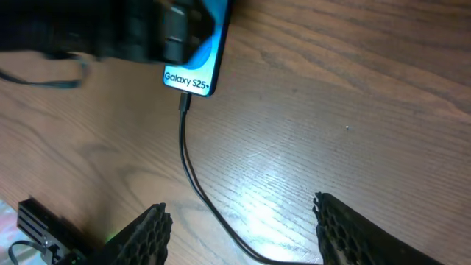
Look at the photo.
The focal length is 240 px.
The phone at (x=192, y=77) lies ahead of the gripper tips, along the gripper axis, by 8 in.
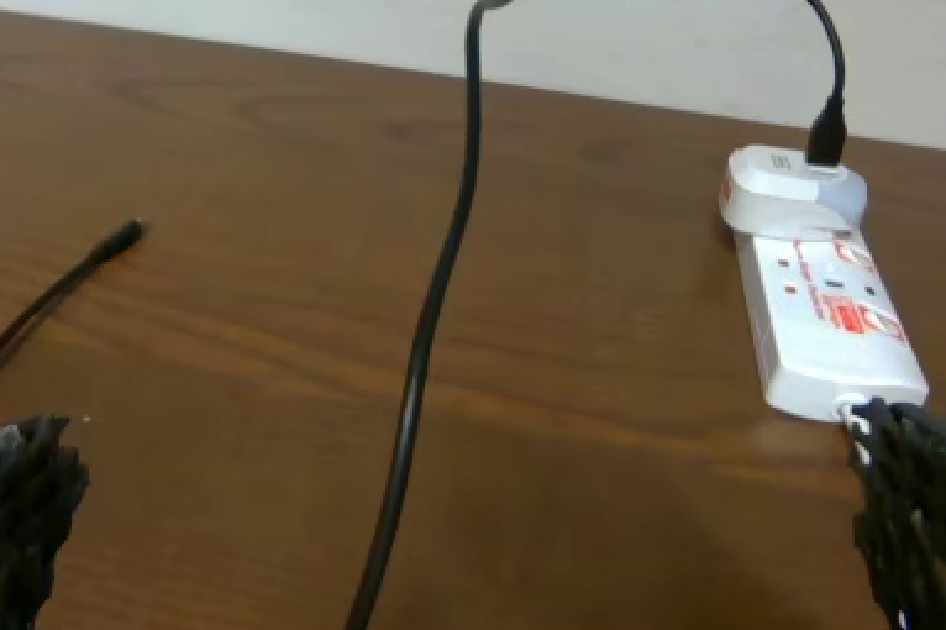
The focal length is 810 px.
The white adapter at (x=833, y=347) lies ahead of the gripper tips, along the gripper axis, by 8 in.
